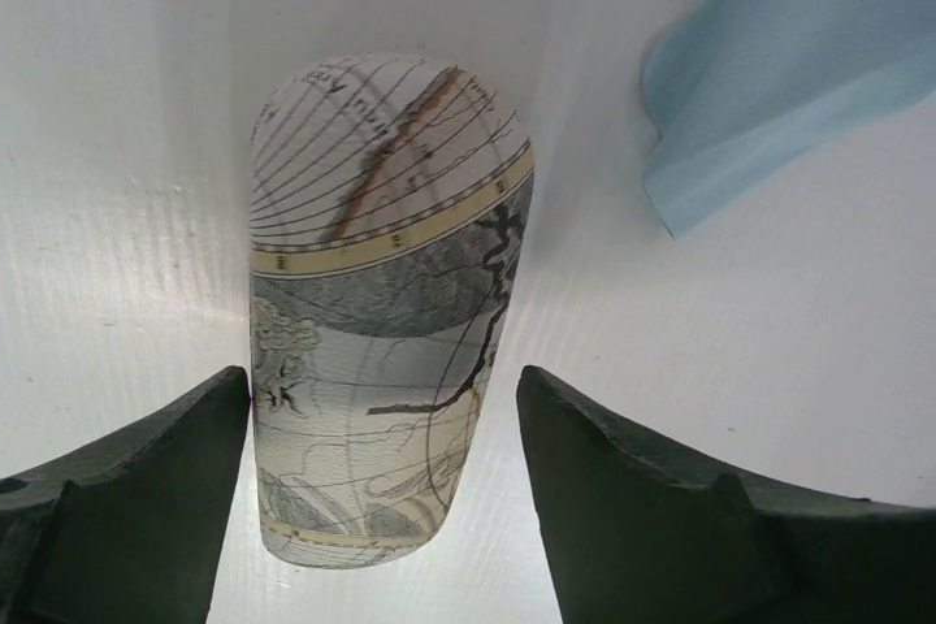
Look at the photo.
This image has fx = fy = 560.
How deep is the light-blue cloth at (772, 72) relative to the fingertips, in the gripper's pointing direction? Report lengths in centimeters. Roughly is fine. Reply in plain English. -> The gripper's remaining advance to be level with the light-blue cloth at (772, 72) is 3 centimeters.
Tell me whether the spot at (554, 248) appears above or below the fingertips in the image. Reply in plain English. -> The spot at (554, 248) appears above the fingertips in the image.
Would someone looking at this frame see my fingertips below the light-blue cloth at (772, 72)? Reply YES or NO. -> YES.
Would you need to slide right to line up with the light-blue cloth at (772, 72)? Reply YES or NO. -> YES.
